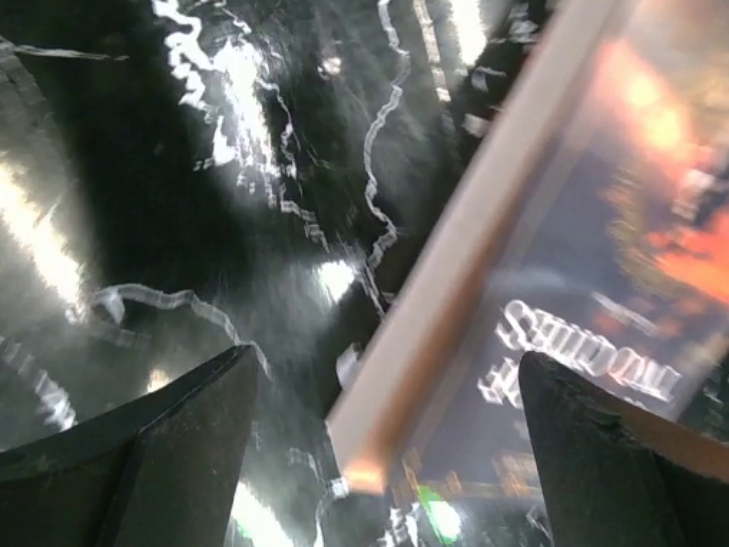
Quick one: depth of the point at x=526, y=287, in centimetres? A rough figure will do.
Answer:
17 cm.
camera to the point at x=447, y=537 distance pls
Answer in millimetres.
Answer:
245 mm.
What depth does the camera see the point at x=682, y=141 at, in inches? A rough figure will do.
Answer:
7 in.
